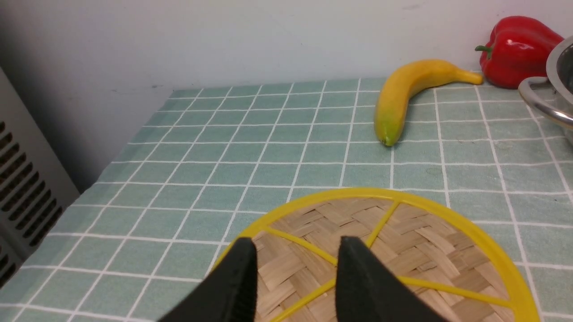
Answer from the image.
quick q: the lid at pixel (x=425, y=242) farther from cam than pixel (x=201, y=78)?
No
Range to pixel (x=12, y=195)?
Approximately 0.575 meters
What's the depth of the grey vented panel at pixel (x=27, y=179) in this frame?
Approximately 0.600 meters
How far apart, point to point, are the lid at pixel (x=425, y=242) and the grey vented panel at pixel (x=27, y=179)?
Approximately 0.579 meters
Is pixel (x=366, y=271) nearer the camera than pixel (x=59, y=126), or is it the reverse?
Pixel (x=366, y=271)
Estimate the camera's range to pixel (x=390, y=163).
Approximately 0.387 meters
Which is further off, pixel (x=315, y=102) or pixel (x=467, y=289)?
Pixel (x=315, y=102)
